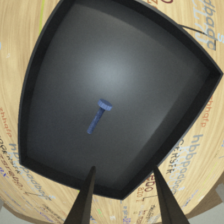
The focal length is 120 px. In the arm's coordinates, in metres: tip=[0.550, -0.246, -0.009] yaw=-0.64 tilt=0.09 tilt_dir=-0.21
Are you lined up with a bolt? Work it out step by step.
Bolt: at (104, 105)
Where the gripper would land: (120, 136)
Offset right in the picture ≈ -0.019 m
Offset up in the picture ≈ 0.056 m
Picture right, in the arm's axes = (cos(yaw), sin(yaw)) = (cos(-0.64), sin(-0.64)) = (0.802, -0.597)
Picture up, in the arm's axes = (-sin(yaw), cos(yaw)) = (0.597, 0.802)
Move = offset right · picture right + offset up · picture up = -0.019 · (0.802, -0.597) + 0.056 · (0.597, 0.802) = (0.018, 0.056) m
Target = tip + move = (0.550, -0.246) + (0.018, 0.056) = (0.568, -0.190) m
Distance to move = √(0.018² + 0.056²) = 0.059 m
Lined up (within 0.02 m)? 0.059 ≥ 0.02, so no
